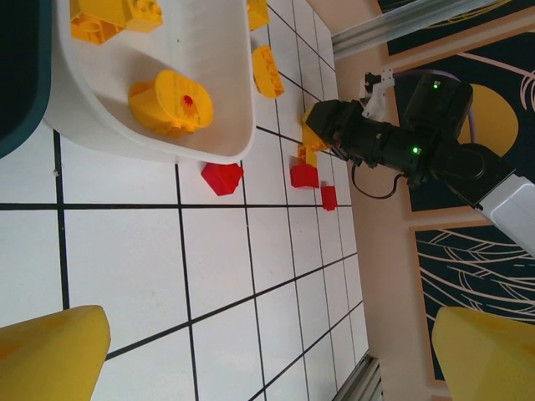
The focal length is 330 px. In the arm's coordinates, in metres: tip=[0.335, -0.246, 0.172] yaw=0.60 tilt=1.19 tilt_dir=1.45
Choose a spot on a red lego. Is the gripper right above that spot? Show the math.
Red lego: at (221, 177)
Spot straight below the gripper: (8, 313)
Offset right in the picture ≈ 0.142 m
Offset up in the picture ≈ 0.122 m
Picture right, in the arm's axes = (cos(yaw), sin(yaw)) = (cos(0.60), sin(0.60)) = (0.825, 0.565)
Picture up, in the arm's axes = (-sin(yaw), cos(yaw)) = (-0.565, 0.825)
Move = offset right × picture right + offset up × picture up = 0.142 × (0.825, 0.565) + 0.122 × (-0.565, 0.825) = (0.048, 0.181) m
Goal = tip + move = (0.335, -0.246) + (0.048, 0.181) = (0.383, -0.065) m
Length of the move = √(0.048² + 0.181²) = 0.187 m
Lined up (within 0.02 m)? 0.187 ≥ 0.02, so no
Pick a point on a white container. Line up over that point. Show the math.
White container: at (201, 42)
Spot straight below the gripper: (8, 313)
Offset right in the picture ≈ 0.096 m
Offset up in the picture ≈ 0.242 m
Picture right, in the arm's axes = (cos(yaw), sin(yaw)) = (cos(0.60), sin(0.60)) = (0.825, 0.565)
Picture up, in the arm's axes = (-sin(yaw), cos(yaw)) = (-0.565, 0.825)
Move = offset right × picture right + offset up × picture up = 0.096 × (0.825, 0.565) + 0.242 × (-0.565, 0.825) = (-0.058, 0.254) m
Goal = tip + move = (0.335, -0.246) + (-0.058, 0.254) = (0.277, 0.008) m
Length of the move = √((-0.058)² + 0.254²) = 0.261 m
Lined up to begin with (within 0.02 m)? 0.261 ≥ 0.02, so no
